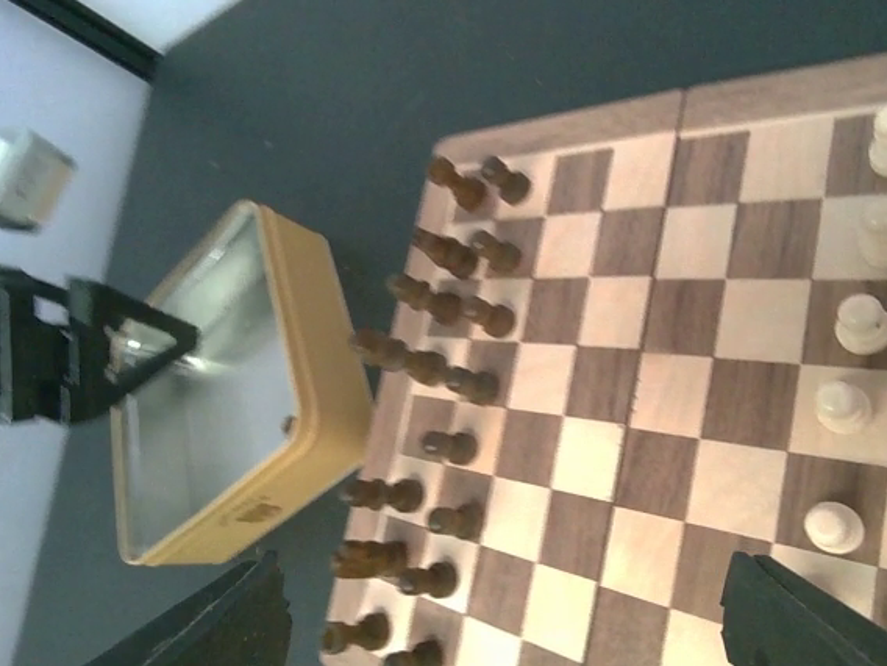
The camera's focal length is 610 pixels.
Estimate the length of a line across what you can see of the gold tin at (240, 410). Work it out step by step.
True size ~ 22.0 cm
Edges: (231, 207), (246, 544)
Size in the image = sqrt((246 - 231)**2 + (544 - 207)**2) = 337 px
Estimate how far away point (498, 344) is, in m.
0.29
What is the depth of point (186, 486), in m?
0.44
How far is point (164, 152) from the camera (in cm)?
62.8
